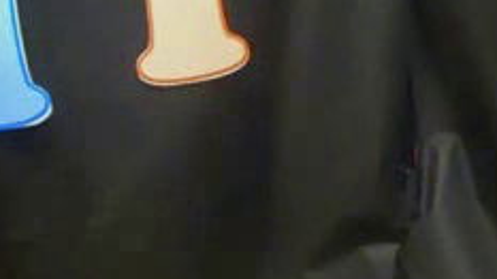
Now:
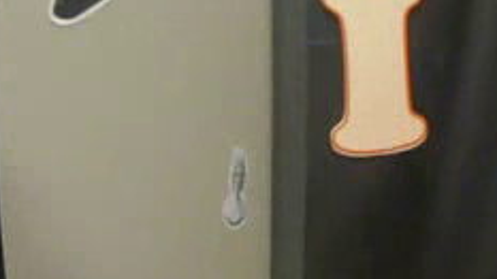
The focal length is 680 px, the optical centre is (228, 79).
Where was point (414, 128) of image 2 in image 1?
[233, 51]
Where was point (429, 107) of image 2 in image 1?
[250, 26]
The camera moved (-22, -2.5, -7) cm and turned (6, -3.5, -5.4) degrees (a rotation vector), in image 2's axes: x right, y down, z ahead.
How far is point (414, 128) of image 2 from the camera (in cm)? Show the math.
In image 1: (233, 51)
Lens distortion: too large to triangulate
Depth by eye ≈ 101.2 cm
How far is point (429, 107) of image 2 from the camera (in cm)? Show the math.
In image 1: (250, 26)
Lens distortion: too large to triangulate
Depth by eye ≈ 101.7 cm
